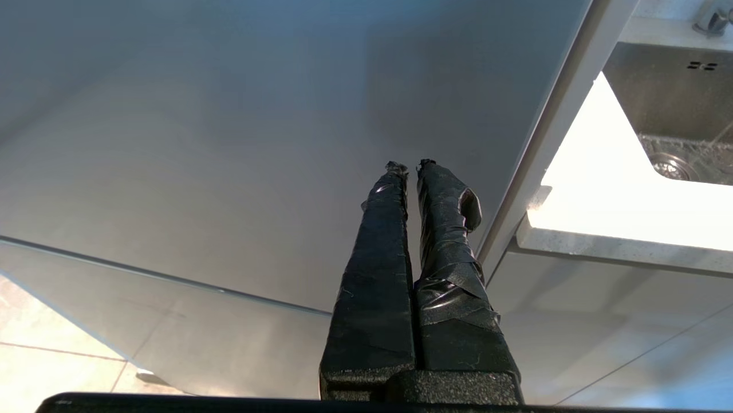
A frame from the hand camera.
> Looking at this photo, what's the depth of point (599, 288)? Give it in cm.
Maybe 49.9 centimeters.
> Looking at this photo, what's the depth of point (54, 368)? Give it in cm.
Maybe 108.2 centimeters.
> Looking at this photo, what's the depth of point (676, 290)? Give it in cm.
Maybe 47.5 centimeters.
